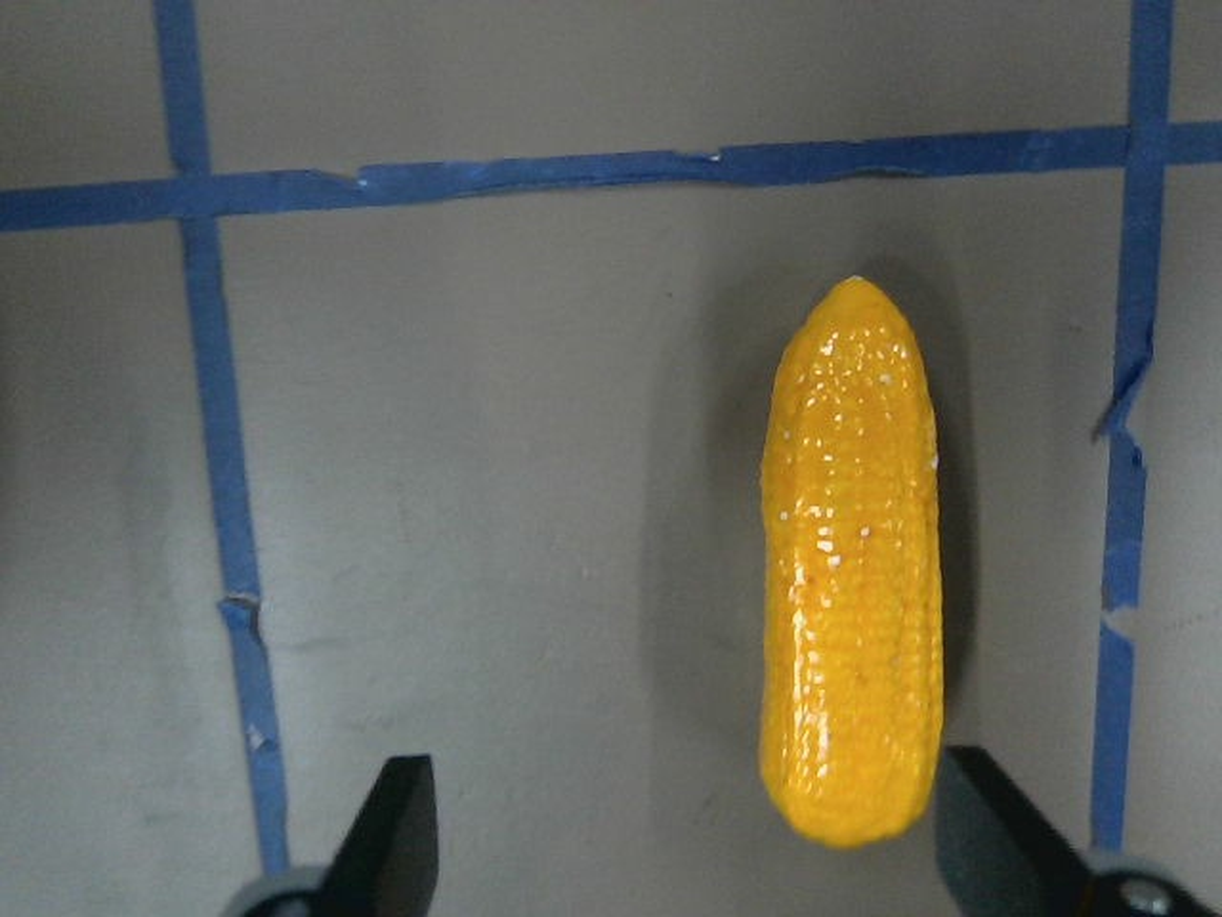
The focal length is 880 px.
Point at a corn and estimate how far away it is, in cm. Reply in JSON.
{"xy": [850, 730], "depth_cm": 20.1}
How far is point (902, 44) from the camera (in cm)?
21.0
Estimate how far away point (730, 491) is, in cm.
23.1
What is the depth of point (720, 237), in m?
0.22
